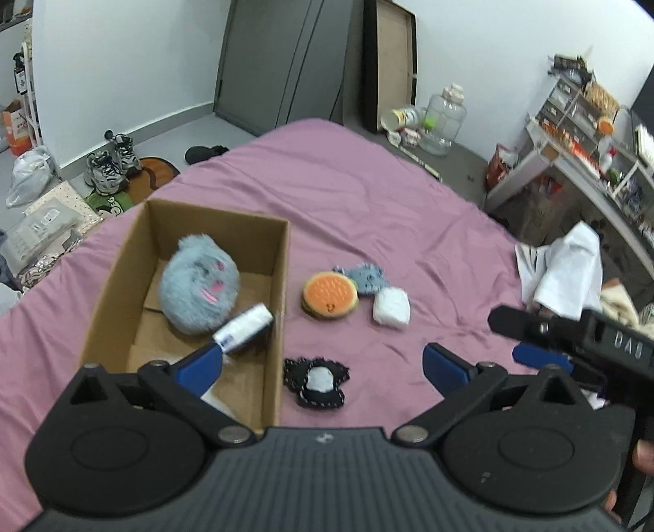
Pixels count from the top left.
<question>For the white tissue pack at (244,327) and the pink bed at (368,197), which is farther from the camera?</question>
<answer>The pink bed is deeper.</answer>
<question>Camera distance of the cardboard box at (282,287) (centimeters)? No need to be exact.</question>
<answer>I'd estimate 24 cm.</answer>
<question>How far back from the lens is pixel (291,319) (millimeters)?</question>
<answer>Estimated at 334 mm.</answer>
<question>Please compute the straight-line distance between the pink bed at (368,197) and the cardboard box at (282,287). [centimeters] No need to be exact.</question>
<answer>They're about 32 cm apart.</answer>
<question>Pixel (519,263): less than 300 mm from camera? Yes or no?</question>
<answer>No.</answer>
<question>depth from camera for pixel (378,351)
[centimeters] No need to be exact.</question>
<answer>That's 33 cm.</answer>
